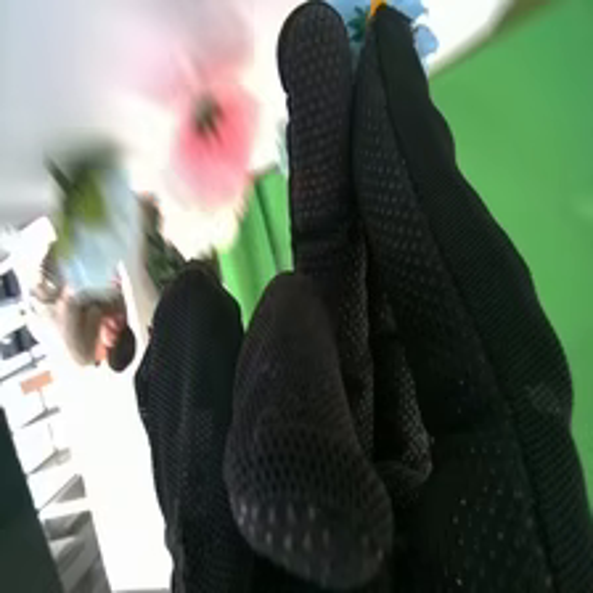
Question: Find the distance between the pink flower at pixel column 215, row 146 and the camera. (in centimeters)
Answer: Around 13.3 cm

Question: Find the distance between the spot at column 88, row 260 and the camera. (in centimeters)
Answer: Around 14.8 cm

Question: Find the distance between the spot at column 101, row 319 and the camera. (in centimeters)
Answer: Around 198.0 cm

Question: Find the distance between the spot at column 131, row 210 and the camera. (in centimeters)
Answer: Around 16.0 cm

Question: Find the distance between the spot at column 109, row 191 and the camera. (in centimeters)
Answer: Around 15.5 cm

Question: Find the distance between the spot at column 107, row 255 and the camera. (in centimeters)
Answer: Around 15.0 cm

